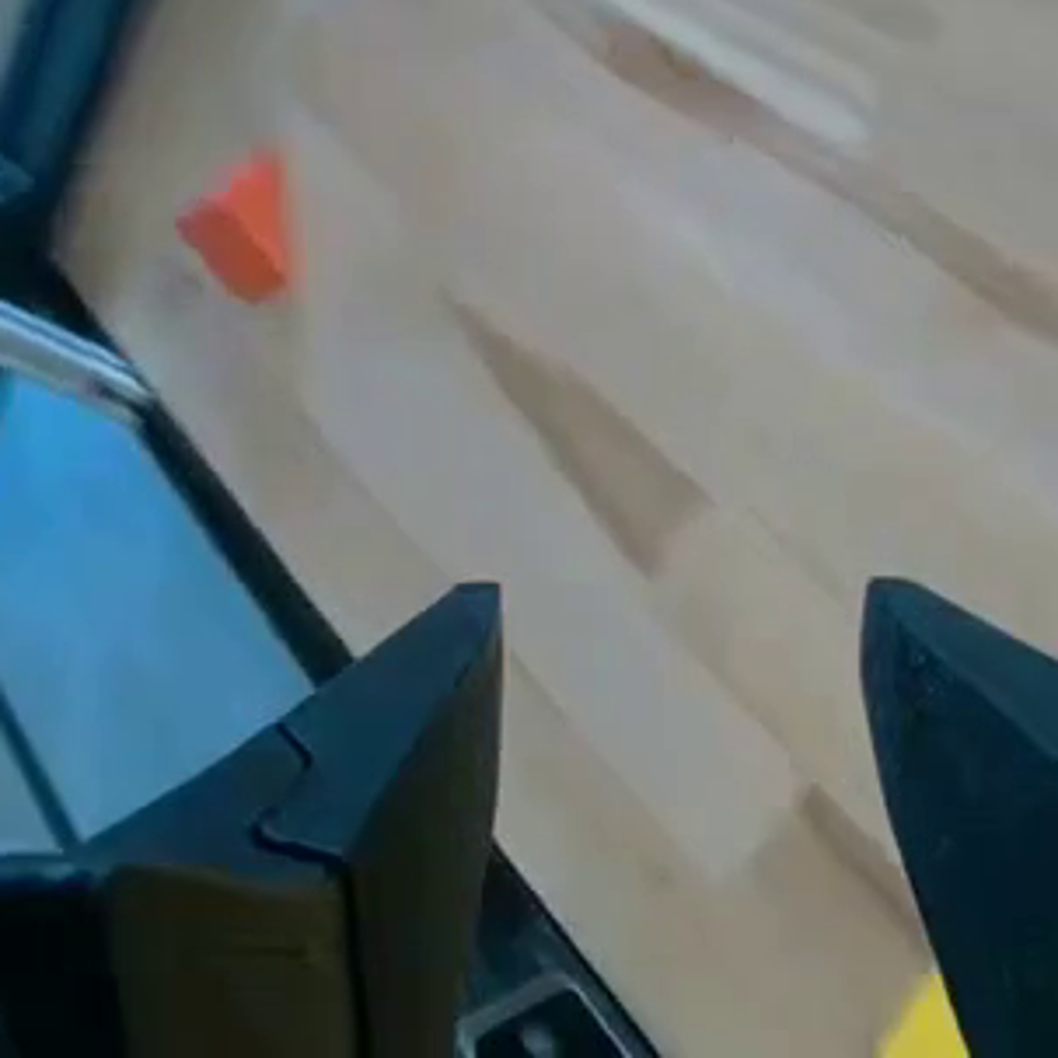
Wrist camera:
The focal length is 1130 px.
Ignore everything else; how wide is the red block at [235, 225] in cm? Just the number.
Answer:
3.8
Estimate the distance between the camera and the red block at [235, 225]. Report lengths in cm. Just the number.
Answer:
41.5
